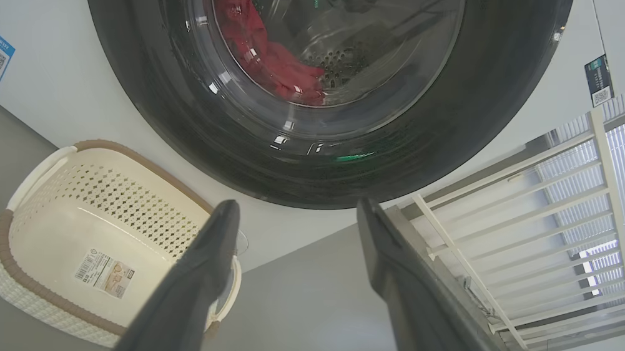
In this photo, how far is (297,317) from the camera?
2.639 feet

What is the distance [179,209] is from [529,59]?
50.4 cm

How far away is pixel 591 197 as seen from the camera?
1.40 metres

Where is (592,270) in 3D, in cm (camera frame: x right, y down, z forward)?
(149.9, 50.9, 161.8)

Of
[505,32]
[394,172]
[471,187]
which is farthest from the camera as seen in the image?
[471,187]

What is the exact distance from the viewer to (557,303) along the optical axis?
1848 mm

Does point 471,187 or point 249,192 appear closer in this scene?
point 249,192

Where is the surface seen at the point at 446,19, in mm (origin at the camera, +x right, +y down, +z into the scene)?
(143, -167, 327)

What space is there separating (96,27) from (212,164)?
20.1 cm

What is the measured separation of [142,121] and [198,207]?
6.24 inches

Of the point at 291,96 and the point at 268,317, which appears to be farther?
the point at 268,317

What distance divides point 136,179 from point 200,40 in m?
0.23

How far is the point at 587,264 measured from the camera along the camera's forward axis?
1604mm

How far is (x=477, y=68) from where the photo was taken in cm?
33.3

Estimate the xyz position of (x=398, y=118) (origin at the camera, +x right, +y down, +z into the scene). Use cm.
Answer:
(11.2, -7.4, 39.9)

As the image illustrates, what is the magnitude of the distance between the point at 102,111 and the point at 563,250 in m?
2.03

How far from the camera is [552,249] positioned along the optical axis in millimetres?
1644

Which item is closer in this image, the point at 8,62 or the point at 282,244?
the point at 8,62

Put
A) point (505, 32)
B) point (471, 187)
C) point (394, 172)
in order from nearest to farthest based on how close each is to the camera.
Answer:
point (505, 32), point (394, 172), point (471, 187)

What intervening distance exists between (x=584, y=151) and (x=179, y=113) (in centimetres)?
164.8

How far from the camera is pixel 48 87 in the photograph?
376 millimetres

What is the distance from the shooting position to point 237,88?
416 mm

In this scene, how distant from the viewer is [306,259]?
955 millimetres
